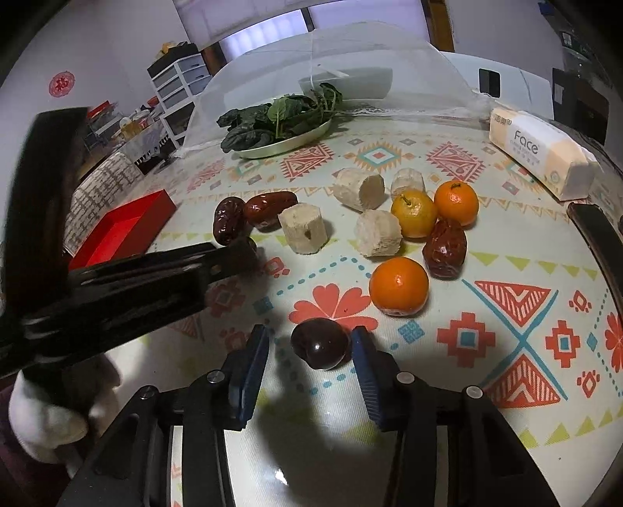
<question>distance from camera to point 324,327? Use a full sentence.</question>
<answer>Along the camera's viewing axis, point 324,327 is 4.5 inches out.</answer>
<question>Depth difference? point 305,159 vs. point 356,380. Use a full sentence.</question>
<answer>Taking point 356,380 as the reference, point 305,159 is farther away by 6.5 inches.</answer>
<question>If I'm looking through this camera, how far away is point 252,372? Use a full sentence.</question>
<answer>The depth of point 252,372 is 3.2 inches.</answer>
